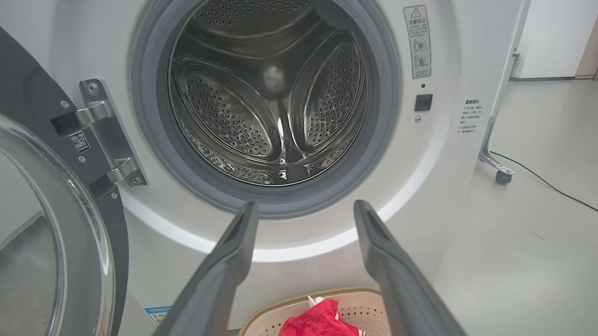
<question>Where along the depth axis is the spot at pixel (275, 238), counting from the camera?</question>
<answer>The depth is 412 millimeters.</answer>
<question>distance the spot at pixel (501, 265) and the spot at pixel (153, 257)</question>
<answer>Straight line: 941 millimeters.</answer>
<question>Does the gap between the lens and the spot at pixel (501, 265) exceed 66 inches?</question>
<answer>no</answer>
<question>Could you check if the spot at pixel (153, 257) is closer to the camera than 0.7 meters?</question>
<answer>yes</answer>
